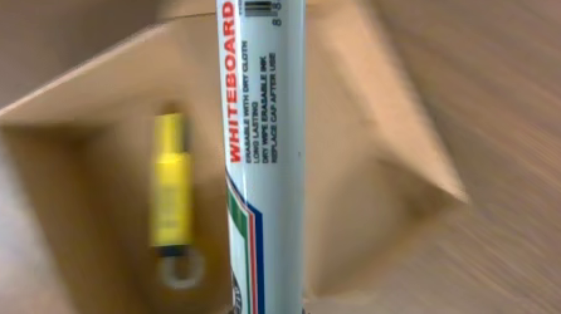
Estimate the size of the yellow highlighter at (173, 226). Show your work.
True size ~ 14.9 cm
Endpoints: (161, 114), (181, 287)
Apparent size = sqrt((181 - 161)**2 + (287 - 114)**2) = 174 px
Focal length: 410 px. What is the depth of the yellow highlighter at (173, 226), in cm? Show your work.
Distance from the camera = focal length * true size / apparent size = 410 * 14.9 / 174 = 35.1 cm
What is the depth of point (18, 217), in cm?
36.5
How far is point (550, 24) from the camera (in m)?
0.336
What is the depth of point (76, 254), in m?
0.291
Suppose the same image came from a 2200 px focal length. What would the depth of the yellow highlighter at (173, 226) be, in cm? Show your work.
Distance from the camera = focal length * true size / apparent size = 2200 * 14.9 / 174 = 188.4 cm
